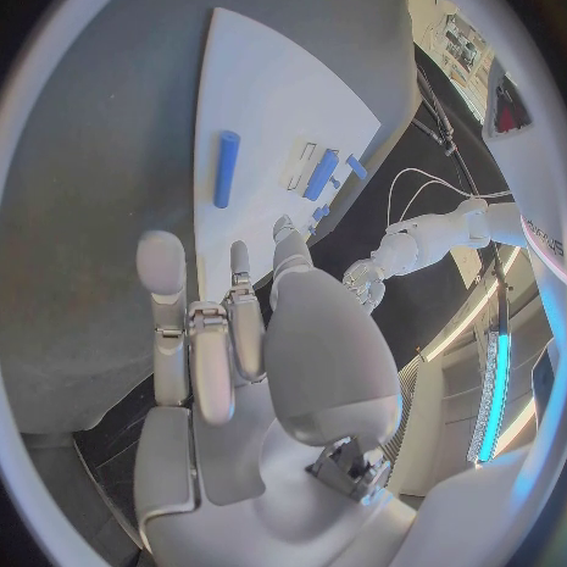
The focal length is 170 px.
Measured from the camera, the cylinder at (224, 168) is 10.0 cm away.
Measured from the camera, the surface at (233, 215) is 16.7 cm away.
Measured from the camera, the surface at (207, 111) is 7.1 cm away.
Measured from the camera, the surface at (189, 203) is 11.7 cm away.
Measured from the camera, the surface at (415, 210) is 58.8 cm away.
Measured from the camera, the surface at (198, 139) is 8.1 cm away.
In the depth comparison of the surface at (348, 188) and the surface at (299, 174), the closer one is the surface at (299, 174).
